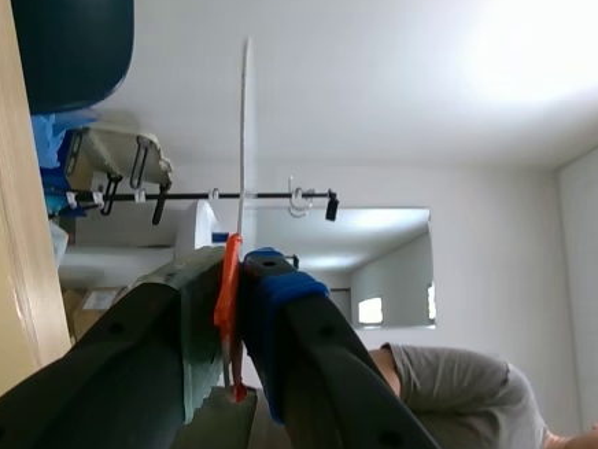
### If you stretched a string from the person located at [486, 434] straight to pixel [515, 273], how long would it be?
I get 1.85m.

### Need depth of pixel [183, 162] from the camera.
It's 2.49m away.

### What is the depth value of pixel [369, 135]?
I'd say 2.23m.

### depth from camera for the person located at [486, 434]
0.79m.

